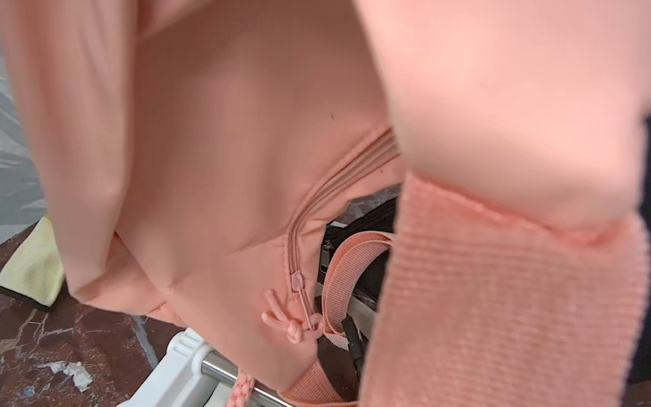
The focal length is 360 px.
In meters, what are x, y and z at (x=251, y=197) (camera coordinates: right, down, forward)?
(-0.031, -0.002, 0.150)

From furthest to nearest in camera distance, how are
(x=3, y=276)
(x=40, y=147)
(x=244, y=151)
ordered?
(x=3, y=276) > (x=244, y=151) > (x=40, y=147)

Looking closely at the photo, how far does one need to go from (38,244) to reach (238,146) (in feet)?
1.104

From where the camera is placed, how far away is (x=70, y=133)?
0.095 metres

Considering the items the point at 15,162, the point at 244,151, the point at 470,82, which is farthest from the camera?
the point at 15,162

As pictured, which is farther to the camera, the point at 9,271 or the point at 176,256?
the point at 9,271

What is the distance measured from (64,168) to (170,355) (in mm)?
184

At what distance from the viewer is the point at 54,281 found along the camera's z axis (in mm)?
331

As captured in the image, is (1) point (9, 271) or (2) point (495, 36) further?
(1) point (9, 271)

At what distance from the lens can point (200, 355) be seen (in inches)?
9.60

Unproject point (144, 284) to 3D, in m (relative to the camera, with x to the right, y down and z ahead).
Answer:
(-0.082, 0.035, 0.157)

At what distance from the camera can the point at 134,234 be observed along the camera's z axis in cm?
13.5

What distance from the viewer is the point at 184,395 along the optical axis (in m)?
0.233

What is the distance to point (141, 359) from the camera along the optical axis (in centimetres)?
28.9

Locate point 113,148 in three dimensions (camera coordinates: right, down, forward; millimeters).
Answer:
(-56, -13, 95)

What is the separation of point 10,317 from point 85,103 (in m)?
0.356

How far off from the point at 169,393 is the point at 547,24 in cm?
26.1

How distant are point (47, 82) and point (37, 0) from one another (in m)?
0.017

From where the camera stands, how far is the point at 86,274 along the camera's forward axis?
13.5cm

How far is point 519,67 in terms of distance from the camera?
4.7cm

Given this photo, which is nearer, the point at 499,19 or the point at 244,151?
the point at 499,19

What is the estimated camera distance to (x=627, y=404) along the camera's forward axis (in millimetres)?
253

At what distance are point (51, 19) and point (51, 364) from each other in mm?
315
